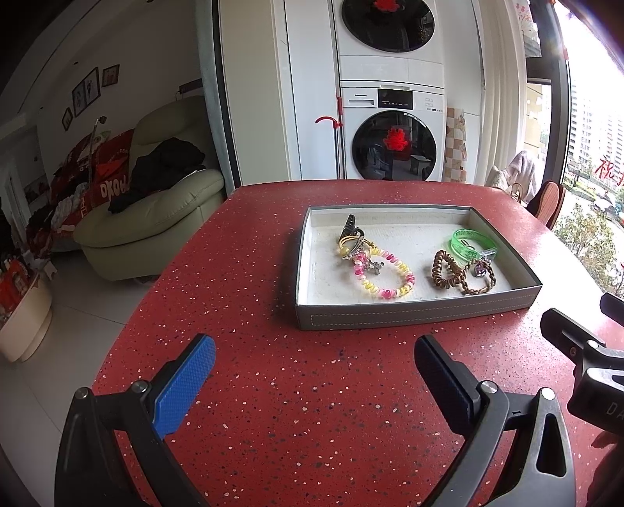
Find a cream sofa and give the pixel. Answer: (x=156, y=218)
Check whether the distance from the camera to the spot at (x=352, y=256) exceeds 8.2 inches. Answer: yes
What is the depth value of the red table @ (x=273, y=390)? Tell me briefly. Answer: Maybe 7.1 inches.
